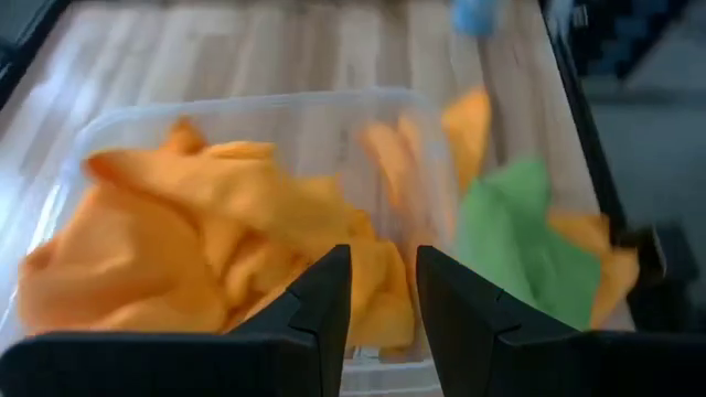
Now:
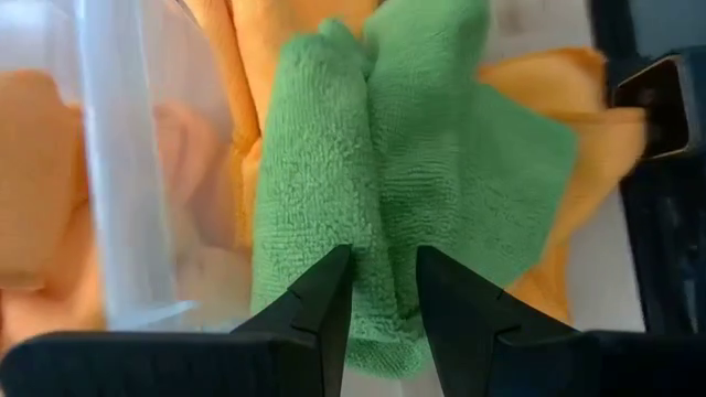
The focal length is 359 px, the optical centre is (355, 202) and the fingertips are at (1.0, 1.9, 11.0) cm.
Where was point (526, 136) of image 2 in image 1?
[574, 256]
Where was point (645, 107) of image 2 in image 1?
[636, 248]
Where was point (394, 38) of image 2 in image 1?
[517, 192]
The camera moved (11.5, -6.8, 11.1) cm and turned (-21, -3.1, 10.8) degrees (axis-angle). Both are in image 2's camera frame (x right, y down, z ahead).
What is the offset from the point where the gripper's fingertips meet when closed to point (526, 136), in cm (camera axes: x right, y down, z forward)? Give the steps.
In image 1: (574, 256)
Lens distortion: small
With the camera's turn undone = (574, 256) rotated by (21, 3.1, -10.8) degrees = (604, 75)
Parallax in x = 604 - 526 = 78 px
Pixels from centre = 604 - 355 = 249 px
Depth = (focal length * move right - pixels from centre * move ahead) / parallax = (359 * 11.5 - 249 * 11.1) / 78 = (4128.5 - 2763.9) / 78 = 1364.6 / 78 = 17.5 cm
Right of the camera = (x - centre x) * depth / focal length = (526 - 355) * 17.5 / 359 = 8.3 cm
Down from the camera = (y - centre y) * depth / focal length = (136 - 202) * 17.5 / 359 = -3.2 cm
Offset = (right, down, depth) - fingertips = (8.3, -3.2, 17.5) - (1.0, 1.9, 11.0) = (7.3, -5.1, 6.5) cm
Between the fingers? no
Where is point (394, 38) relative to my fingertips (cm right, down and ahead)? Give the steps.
In image 1: (517, 192)
Lens distortion: small
With the camera's turn undone = (517, 192) rotated by (21, 3.1, -10.8) degrees = (540, 13)
Parallax in x = 540 - 394 = 146 px
Pixels from centre = 540 - 355 = 185 px
Depth = (focal length * move right - pixels from centre * move ahead) / parallax = (359 * 11.5 - 185 * 11.1) / 146 = (4128.5 - 2053.5) / 146 = 2075 / 146 = 14.2 cm
Right of the camera = (x - centre x) * depth / focal length = (394 - 355) * 14.2 / 359 = 1.5 cm
Down from the camera = (y - centre y) * depth / focal length = (38 - 202) * 14.2 / 359 = -6.5 cm
Offset = (right, down, depth) - fingertips = (1.5, -6.5, 14.2) - (1.0, 1.9, 11.0) = (0.5, -8.4, 3.2) cm
Between the fingers? no
